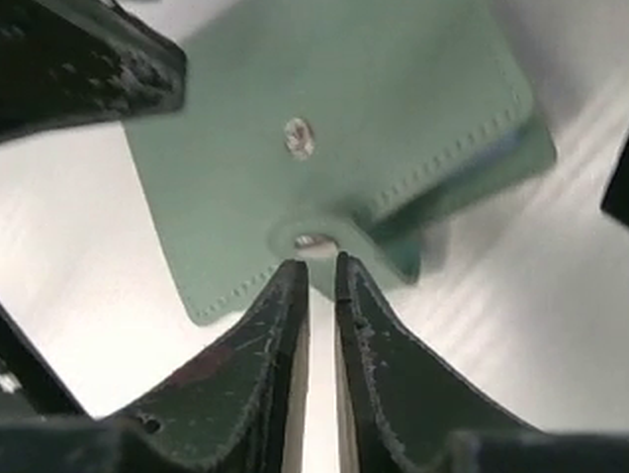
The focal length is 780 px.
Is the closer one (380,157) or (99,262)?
(380,157)

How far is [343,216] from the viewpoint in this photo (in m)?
0.185

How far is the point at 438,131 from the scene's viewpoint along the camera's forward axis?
0.174m

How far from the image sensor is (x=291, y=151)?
0.198 meters

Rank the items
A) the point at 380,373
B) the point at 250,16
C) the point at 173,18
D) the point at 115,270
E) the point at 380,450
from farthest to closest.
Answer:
the point at 115,270 > the point at 173,18 > the point at 250,16 > the point at 380,373 > the point at 380,450

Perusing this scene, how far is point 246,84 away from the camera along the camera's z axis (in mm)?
210

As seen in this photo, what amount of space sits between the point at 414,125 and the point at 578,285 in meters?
0.055

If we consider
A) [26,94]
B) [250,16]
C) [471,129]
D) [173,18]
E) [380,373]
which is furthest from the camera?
[173,18]

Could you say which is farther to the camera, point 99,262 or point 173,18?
point 99,262

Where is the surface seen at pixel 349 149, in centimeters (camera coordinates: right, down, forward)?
(0.8, -2.1, 18.8)

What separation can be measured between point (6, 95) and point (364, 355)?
89 mm

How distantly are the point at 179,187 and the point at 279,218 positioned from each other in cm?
3.8

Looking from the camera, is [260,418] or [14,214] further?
[14,214]

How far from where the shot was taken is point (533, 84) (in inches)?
7.28

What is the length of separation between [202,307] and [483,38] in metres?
0.103

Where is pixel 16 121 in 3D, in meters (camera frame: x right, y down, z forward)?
(-0.057, -0.022, 0.149)

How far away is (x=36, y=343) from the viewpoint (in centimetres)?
27.7

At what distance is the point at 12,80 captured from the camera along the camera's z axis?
0.142 meters

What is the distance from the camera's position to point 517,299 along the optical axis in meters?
0.193

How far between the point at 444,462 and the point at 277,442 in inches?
1.98

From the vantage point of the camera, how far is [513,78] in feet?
0.542

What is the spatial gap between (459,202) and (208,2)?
0.100m

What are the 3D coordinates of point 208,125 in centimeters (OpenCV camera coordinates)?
(-3.0, -3.1, 21.7)
